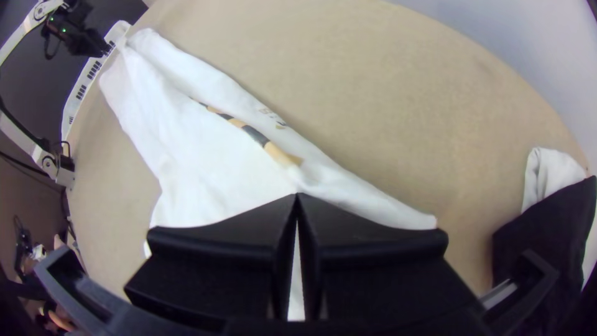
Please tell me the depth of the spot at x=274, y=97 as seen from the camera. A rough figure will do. Roughly 0.22 meters from the viewpoint.
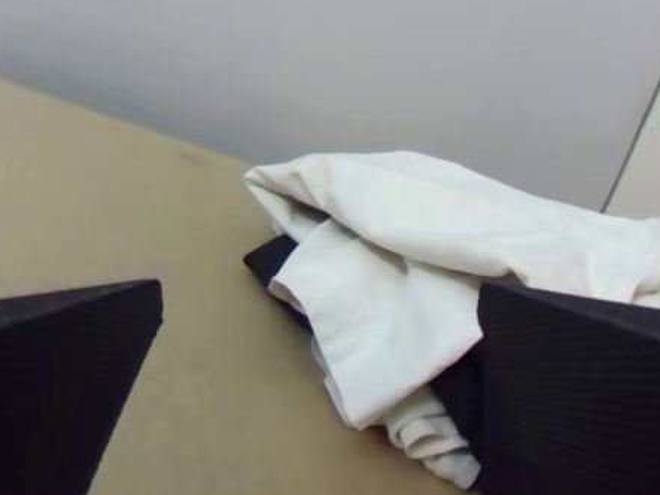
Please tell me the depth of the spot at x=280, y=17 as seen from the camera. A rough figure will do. Roughly 0.54 meters from the viewpoint.
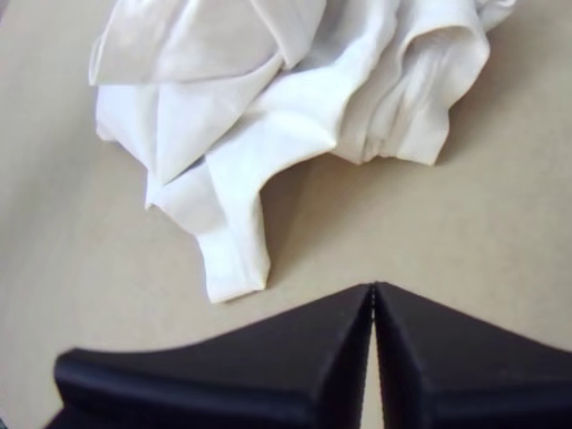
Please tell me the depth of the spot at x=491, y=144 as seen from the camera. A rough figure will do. Roughly 0.22 meters from the viewpoint.
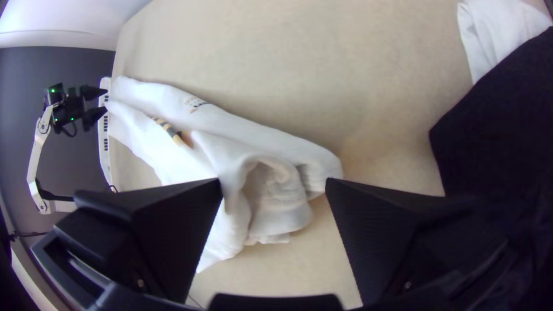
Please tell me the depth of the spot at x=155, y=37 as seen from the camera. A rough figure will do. Roughly 0.32 meters from the viewpoint.
